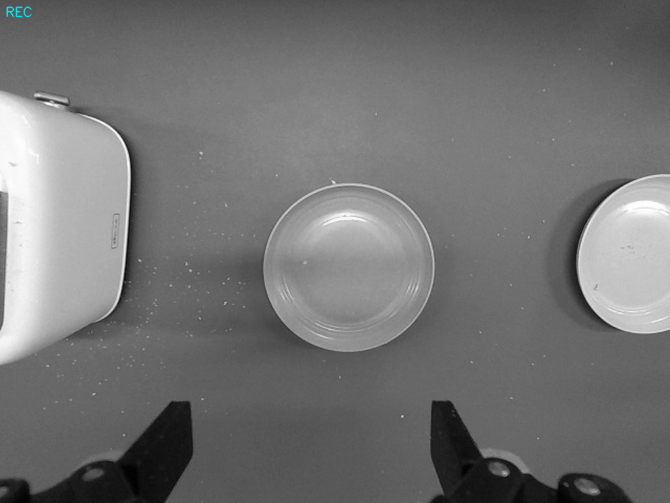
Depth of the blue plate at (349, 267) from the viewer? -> 19.1 inches
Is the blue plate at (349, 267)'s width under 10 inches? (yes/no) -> yes
